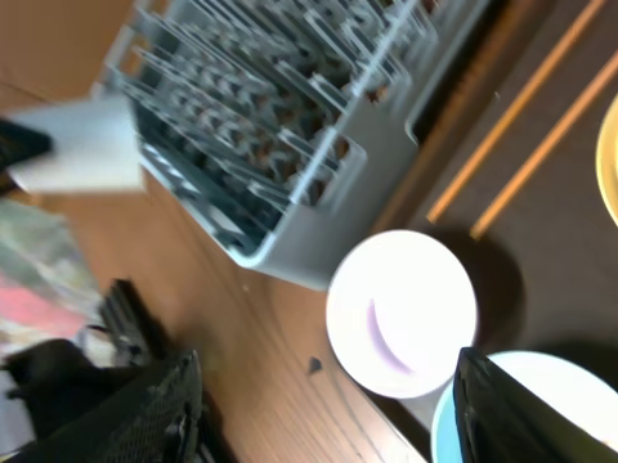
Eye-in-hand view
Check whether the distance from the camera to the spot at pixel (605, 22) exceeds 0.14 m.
Yes.
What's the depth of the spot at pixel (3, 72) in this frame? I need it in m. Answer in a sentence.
From the look of it, the spot at pixel (3, 72) is 0.717 m from the camera.
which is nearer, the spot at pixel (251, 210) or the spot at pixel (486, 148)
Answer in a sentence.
Measured from the camera, the closer of the spot at pixel (251, 210) and the spot at pixel (486, 148) is the spot at pixel (486, 148).
